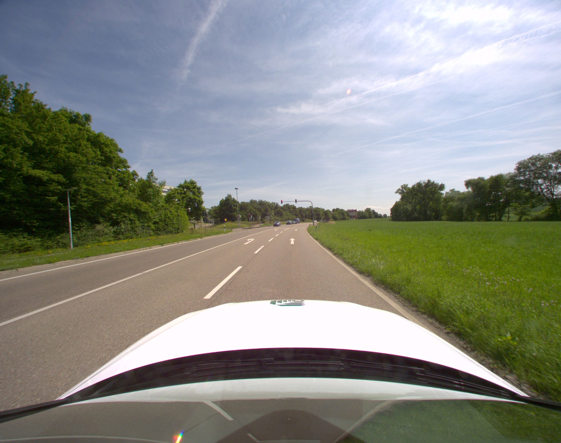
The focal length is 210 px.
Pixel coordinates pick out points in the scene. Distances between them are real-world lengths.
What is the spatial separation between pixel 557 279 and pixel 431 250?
4693 mm

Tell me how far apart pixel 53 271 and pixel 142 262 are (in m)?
2.48

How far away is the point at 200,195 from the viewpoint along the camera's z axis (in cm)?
4043

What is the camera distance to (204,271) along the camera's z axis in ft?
21.2

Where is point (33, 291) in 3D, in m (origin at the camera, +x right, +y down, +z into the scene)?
(-5.76, 1.62, 4.81)

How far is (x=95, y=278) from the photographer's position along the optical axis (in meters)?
6.05

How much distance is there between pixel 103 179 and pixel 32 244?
7.88 meters

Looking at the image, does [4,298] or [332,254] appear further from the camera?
[332,254]

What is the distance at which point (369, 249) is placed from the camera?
8517 millimetres

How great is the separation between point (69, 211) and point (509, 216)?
11525cm

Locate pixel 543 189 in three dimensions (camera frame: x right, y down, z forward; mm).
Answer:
(71502, -8386, 58021)

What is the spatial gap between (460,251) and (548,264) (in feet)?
8.87

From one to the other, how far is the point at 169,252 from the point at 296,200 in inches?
1528

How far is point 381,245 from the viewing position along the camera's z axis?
11.4 m

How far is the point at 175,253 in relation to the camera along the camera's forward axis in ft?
35.3

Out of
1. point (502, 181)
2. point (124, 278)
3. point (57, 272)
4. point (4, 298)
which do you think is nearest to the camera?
point (4, 298)

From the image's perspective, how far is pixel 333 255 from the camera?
9349 millimetres

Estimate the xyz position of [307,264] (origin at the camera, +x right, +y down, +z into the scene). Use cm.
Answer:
(78, 154, 731)

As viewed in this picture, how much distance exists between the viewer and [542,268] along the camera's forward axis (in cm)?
537

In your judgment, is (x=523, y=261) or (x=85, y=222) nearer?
(x=523, y=261)

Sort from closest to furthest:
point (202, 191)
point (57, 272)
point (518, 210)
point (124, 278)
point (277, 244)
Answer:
point (124, 278)
point (57, 272)
point (277, 244)
point (202, 191)
point (518, 210)

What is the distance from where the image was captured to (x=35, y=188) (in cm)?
1276

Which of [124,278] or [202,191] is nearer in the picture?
[124,278]
